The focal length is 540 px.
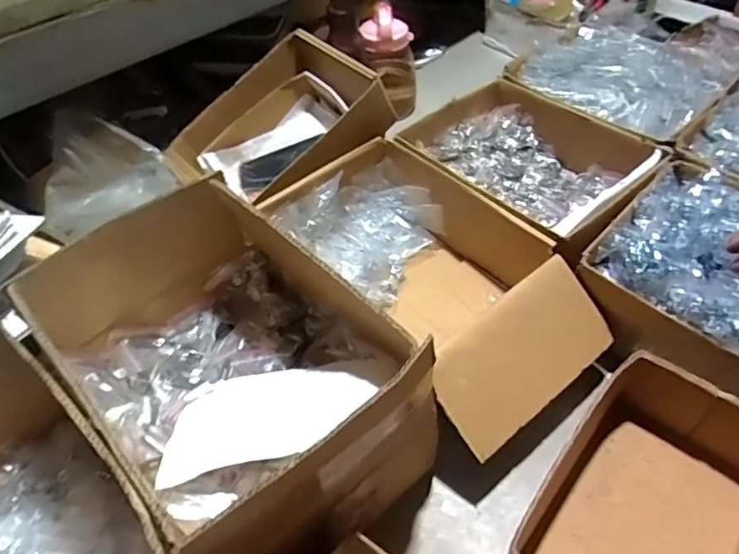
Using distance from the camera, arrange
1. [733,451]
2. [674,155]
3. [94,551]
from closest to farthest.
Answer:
[94,551], [733,451], [674,155]

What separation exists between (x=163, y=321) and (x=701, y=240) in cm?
63.2

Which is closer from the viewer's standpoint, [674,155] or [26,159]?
[674,155]

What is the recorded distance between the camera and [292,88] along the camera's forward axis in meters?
0.88

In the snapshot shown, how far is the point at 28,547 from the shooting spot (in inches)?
19.71

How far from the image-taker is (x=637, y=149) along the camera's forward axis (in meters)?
0.79

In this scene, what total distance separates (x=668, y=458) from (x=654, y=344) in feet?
0.40

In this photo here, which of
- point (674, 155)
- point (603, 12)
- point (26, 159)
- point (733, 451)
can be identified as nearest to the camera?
point (733, 451)

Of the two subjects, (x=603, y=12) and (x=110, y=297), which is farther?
(x=603, y=12)

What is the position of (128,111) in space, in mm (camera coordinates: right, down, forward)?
(-387, -266, 883)

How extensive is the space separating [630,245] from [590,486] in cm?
27.0

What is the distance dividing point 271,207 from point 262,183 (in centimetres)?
17.8

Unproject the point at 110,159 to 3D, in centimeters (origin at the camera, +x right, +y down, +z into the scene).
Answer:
(-36.1, -16.4, 76.7)

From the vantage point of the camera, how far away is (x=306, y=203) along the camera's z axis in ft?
2.43

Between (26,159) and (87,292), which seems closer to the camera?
(87,292)

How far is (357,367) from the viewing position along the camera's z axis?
1.677ft

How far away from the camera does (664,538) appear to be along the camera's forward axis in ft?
1.66

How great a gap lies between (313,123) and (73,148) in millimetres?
351

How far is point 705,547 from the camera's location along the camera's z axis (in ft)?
1.63

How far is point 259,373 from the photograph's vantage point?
58.8 cm

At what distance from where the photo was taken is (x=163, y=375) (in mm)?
616

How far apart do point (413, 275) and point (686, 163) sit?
401 mm

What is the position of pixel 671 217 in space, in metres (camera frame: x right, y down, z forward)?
(0.353, -0.070, 0.623)
